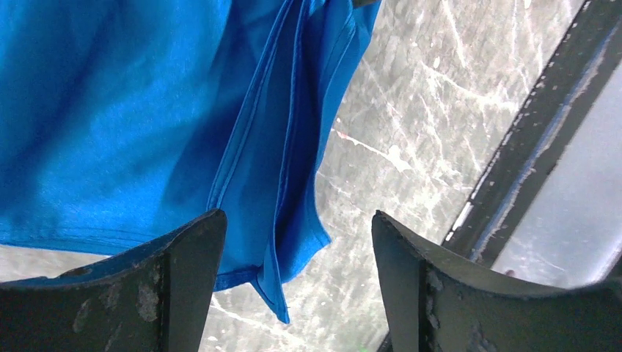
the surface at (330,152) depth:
24 centimetres
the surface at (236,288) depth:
25 centimetres
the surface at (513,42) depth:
28 centimetres
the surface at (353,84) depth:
23 centimetres
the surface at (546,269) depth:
50 centimetres
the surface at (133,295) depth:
7 centimetres
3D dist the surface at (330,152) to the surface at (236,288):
13 centimetres
